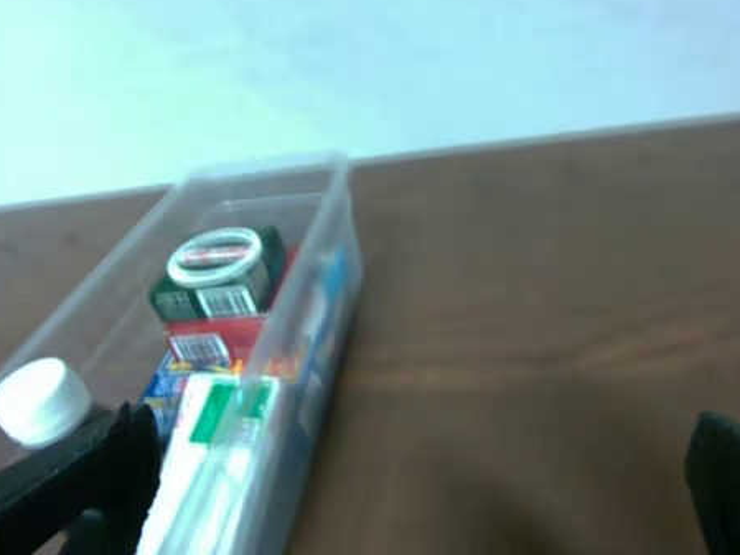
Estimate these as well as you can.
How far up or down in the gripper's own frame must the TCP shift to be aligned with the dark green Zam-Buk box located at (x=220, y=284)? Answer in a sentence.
It's 64 mm down.
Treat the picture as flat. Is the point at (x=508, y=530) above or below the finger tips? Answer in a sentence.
In the picture, the point at (x=508, y=530) is below the finger tips.
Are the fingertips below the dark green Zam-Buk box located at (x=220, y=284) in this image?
Yes.
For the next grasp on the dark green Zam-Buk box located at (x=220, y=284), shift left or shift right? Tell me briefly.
Left, that's it.
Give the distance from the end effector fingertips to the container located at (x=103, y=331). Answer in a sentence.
That's about 280 mm.
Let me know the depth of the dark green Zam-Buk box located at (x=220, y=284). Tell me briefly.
Close to 293 mm.
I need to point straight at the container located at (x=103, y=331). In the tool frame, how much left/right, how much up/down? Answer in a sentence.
You'd move 185 mm left and 96 mm down.
